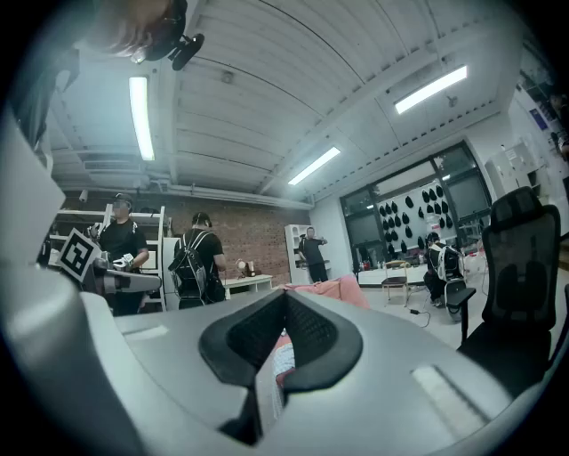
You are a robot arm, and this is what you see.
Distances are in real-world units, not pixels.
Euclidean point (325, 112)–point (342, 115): 0.9 ft
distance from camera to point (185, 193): 7.5 ft
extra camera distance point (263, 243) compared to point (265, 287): 2.3 ft
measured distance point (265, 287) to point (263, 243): 3.6 ft
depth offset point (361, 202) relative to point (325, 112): 6.0 ft
